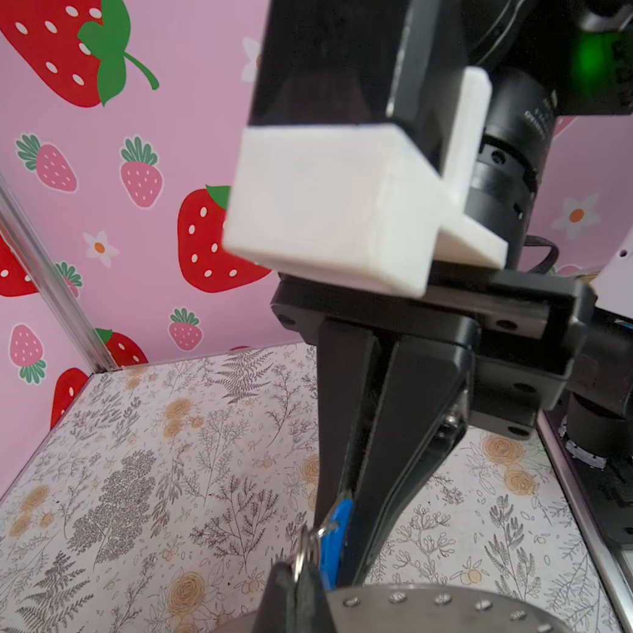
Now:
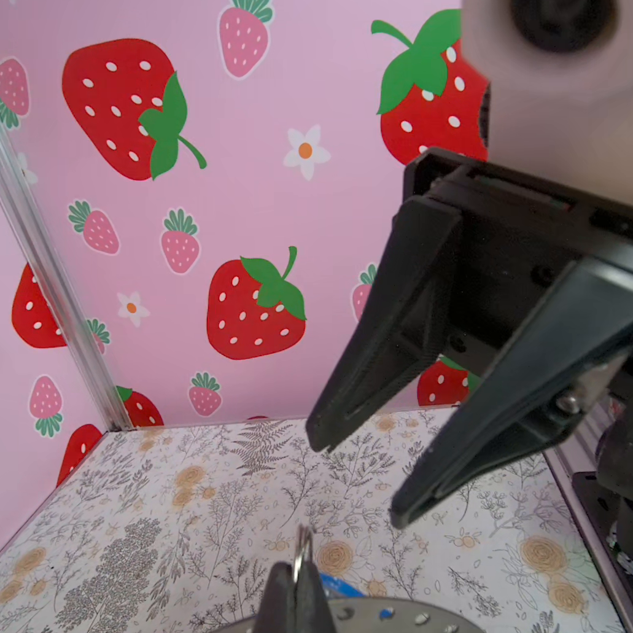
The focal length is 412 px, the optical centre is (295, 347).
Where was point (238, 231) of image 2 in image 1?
[201, 158]
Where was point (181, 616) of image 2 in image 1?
[182, 530]
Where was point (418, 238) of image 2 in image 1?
moved
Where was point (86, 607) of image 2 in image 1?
[94, 532]
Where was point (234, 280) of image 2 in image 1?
[202, 211]
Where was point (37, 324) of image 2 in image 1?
[4, 272]
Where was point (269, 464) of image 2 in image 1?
[252, 391]
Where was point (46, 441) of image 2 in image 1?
[33, 388]
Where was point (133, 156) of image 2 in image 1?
[78, 80]
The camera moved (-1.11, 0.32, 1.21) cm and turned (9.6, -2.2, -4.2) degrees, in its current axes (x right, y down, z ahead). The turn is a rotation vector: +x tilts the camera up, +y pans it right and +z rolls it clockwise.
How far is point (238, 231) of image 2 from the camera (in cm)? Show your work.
Same point in image 1: (201, 158)
Lens distortion: small, but non-square pixels can throw off triangulation
Estimated depth: about 62.4 cm
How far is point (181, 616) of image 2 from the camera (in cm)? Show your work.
Same point in image 1: (182, 530)
Lens distortion: small, but non-square pixels can throw off triangulation
Estimated depth: about 42.5 cm
